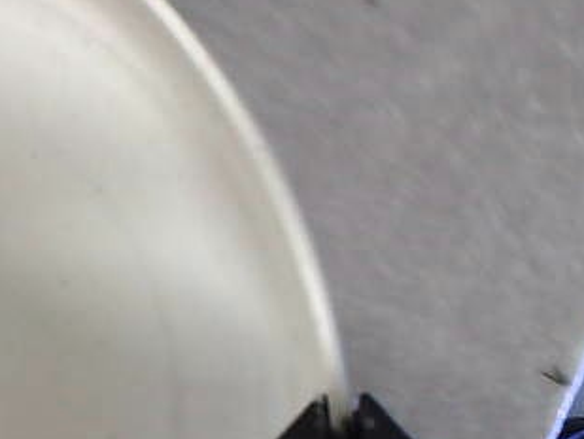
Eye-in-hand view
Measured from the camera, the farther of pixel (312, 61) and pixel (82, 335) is pixel (312, 61).
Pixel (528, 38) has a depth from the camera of 0.33m.
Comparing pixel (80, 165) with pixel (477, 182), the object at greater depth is pixel (477, 182).
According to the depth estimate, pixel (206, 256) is 0.16m from the camera.
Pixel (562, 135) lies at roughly 0.32m from the camera.
